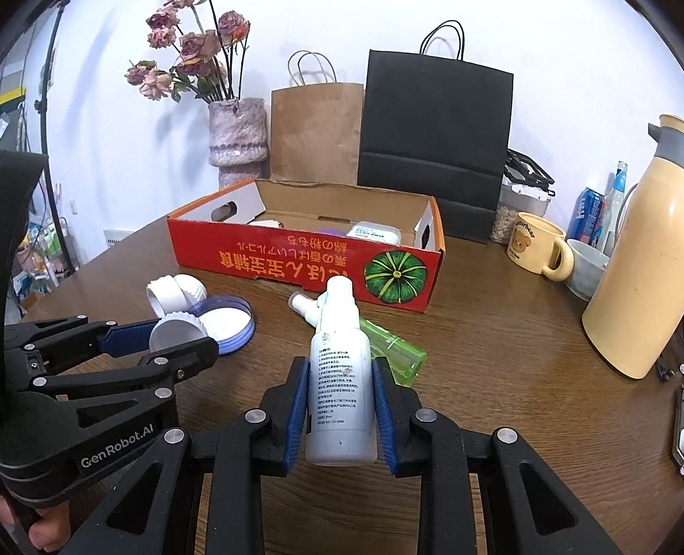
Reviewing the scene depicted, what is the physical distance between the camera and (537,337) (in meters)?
0.238

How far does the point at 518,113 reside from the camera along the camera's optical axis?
0.401m

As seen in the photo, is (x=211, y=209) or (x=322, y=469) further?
(x=211, y=209)

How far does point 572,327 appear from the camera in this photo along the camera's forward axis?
25.3 cm

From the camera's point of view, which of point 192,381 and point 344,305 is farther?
point 192,381

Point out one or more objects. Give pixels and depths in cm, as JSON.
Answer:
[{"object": "open red box", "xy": [309, 262], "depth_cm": 27.0}, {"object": "white spray bottle", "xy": [341, 369], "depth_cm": 10.5}]

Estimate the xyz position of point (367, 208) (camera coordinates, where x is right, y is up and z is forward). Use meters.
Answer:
(0.043, 0.118, 0.453)

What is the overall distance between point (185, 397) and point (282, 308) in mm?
128

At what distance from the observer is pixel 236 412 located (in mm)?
162

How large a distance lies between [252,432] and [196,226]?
27.8 cm

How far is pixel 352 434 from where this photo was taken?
0.089 meters

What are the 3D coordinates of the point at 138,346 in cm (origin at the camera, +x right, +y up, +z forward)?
(-12.7, -4.1, 13.2)

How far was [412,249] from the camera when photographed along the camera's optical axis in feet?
0.768

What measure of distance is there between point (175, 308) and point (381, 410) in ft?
0.701

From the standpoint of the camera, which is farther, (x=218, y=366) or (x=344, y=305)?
(x=218, y=366)

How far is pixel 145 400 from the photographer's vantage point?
0.071 metres

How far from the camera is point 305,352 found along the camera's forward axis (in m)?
0.216

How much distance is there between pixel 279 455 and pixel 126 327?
130mm
